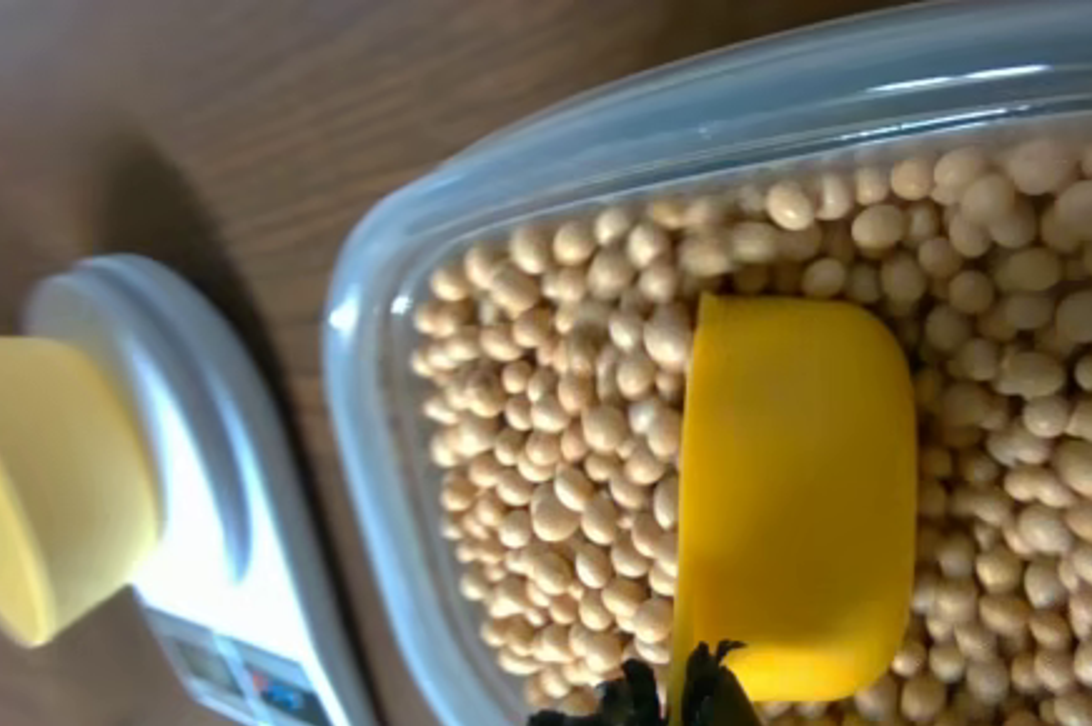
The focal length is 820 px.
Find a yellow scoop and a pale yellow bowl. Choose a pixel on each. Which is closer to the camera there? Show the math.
Yellow scoop: at (795, 554), depth: about 11.0 cm
Pale yellow bowl: at (21, 451), depth: about 25.9 cm
Compare the depths: 11.0 < 25.9
Closer: yellow scoop
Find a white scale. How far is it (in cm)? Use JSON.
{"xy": [234, 587], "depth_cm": 31.5}
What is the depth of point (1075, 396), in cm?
10.5
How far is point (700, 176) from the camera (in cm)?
11.2
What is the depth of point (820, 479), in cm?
11.0
